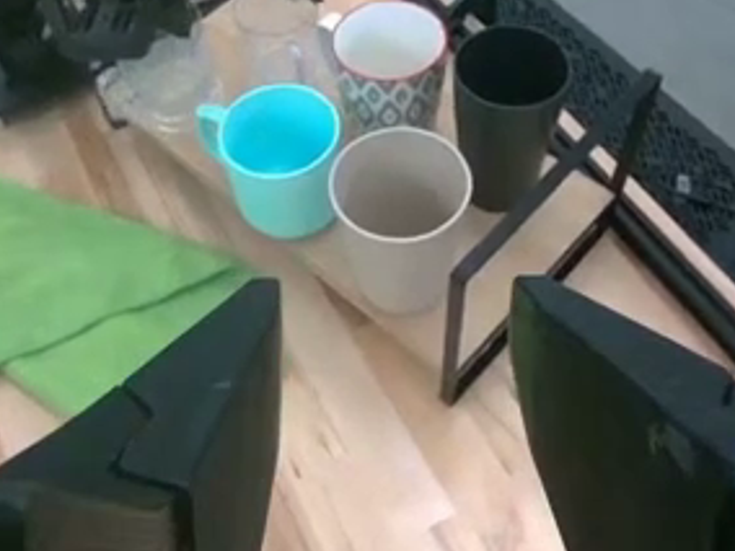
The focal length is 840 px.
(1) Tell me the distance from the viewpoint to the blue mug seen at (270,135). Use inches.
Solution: 24.6
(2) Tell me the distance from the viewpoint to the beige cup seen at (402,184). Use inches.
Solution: 22.0
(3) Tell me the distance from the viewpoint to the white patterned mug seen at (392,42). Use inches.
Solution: 24.4
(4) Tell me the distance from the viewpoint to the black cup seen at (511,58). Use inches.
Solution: 23.2
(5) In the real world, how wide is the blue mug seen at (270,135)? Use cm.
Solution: 8.2
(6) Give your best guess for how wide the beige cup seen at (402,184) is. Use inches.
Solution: 3.0
